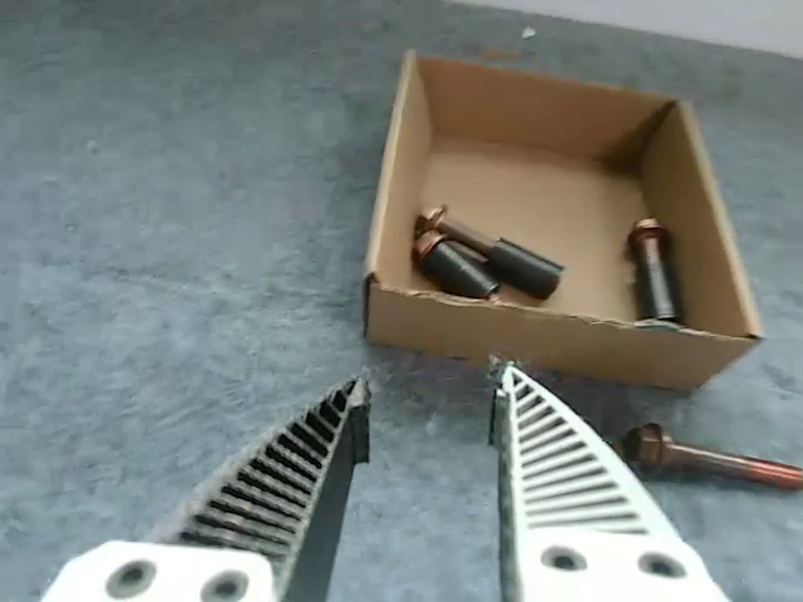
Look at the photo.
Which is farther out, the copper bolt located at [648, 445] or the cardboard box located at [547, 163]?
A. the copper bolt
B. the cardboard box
B
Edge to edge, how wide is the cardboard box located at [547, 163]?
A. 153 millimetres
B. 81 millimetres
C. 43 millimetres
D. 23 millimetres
A
